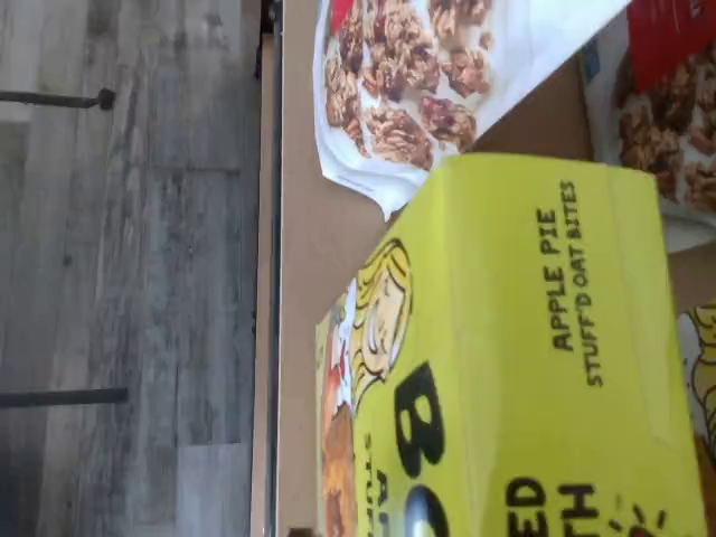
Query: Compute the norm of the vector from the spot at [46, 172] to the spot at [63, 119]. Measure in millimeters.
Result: 94
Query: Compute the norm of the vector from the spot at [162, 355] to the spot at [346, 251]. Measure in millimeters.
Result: 743
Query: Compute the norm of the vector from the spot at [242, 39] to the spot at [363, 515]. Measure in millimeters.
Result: 1108
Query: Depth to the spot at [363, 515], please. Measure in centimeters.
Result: 17.3
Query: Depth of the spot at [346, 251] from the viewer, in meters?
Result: 0.289
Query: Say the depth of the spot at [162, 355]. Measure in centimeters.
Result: 96.6
